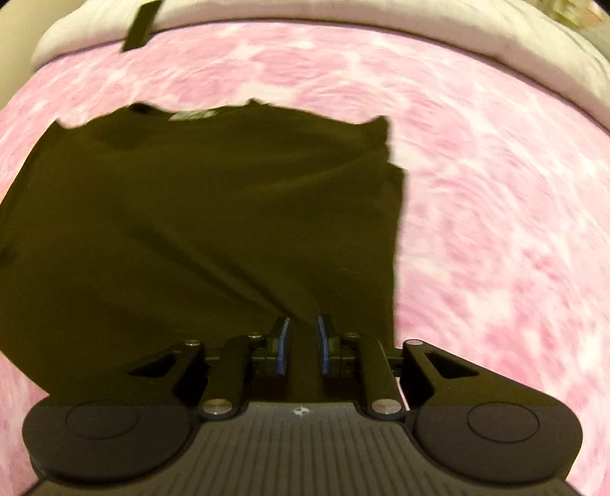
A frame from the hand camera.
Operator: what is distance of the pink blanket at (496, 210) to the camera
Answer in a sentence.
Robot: From the lens, the pink blanket at (496, 210) is about 247 millimetres away.
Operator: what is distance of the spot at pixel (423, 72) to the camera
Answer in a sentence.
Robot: From the lens, the spot at pixel (423, 72) is about 349 millimetres away.
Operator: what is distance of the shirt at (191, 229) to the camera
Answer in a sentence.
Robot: From the lens, the shirt at (191, 229) is about 200 millimetres away.
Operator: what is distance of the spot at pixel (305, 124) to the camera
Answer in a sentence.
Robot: From the lens, the spot at pixel (305, 124) is about 250 millimetres away.
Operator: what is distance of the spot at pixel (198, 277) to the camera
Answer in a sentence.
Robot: From the lens, the spot at pixel (198, 277) is about 186 millimetres away.
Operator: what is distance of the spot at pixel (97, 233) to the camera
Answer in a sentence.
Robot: From the lens, the spot at pixel (97, 233) is about 200 millimetres away.
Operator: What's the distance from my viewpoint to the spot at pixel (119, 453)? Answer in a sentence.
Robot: The spot at pixel (119, 453) appears at a camera distance of 36 millimetres.
